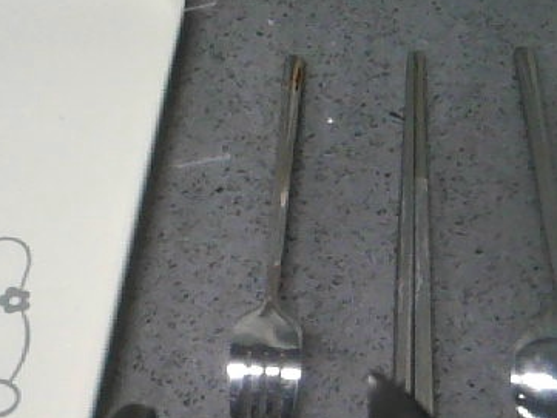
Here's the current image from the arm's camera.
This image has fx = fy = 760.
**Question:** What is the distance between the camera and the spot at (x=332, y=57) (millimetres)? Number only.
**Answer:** 352

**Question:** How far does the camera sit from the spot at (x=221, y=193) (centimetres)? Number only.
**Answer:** 30.6

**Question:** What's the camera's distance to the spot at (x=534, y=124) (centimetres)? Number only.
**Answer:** 32.2

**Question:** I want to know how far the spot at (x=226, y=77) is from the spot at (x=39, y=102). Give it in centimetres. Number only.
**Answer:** 8.3

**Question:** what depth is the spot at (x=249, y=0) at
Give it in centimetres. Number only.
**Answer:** 37.7

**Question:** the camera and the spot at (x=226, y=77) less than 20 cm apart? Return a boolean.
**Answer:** false

